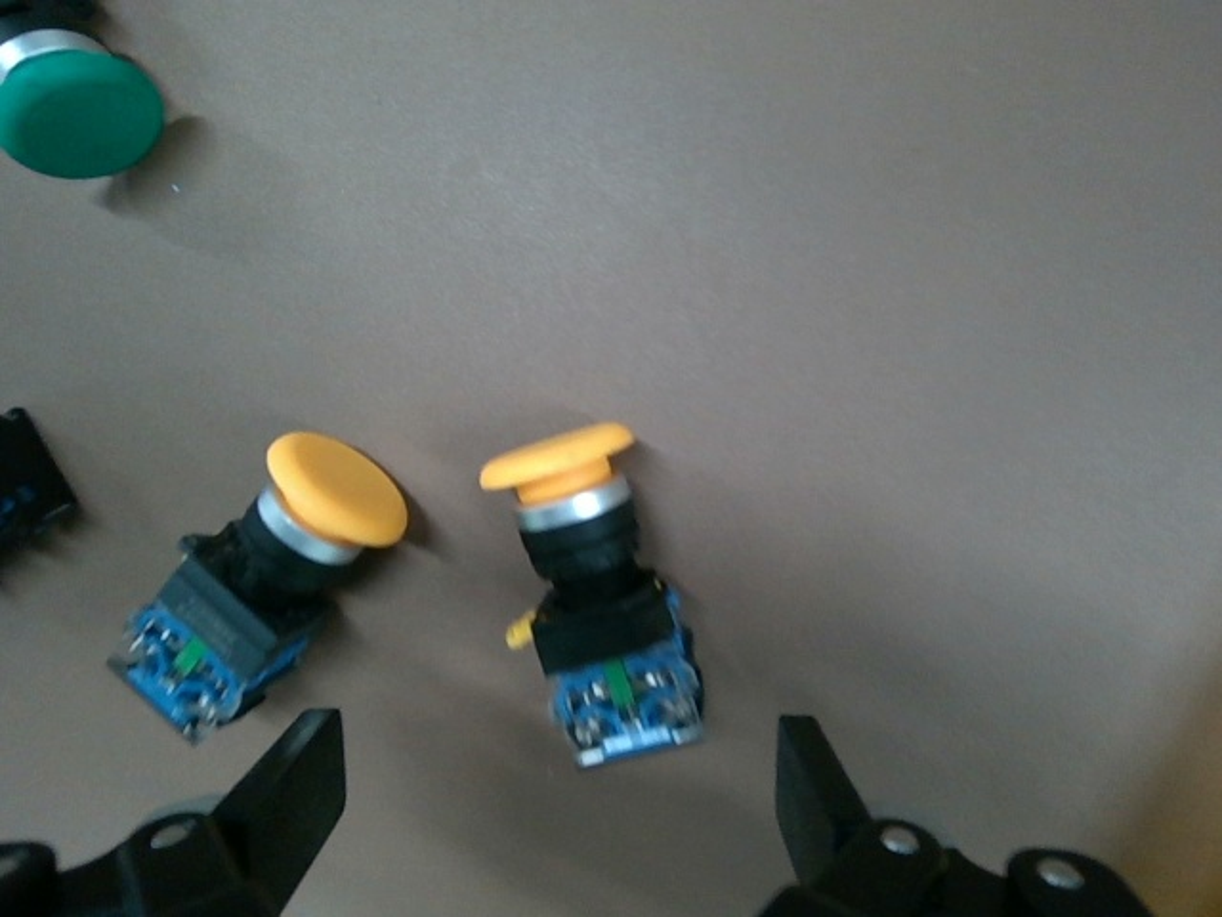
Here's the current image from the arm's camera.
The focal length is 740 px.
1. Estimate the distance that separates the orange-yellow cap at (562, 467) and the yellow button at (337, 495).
5.5 cm
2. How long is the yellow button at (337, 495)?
3.8 cm
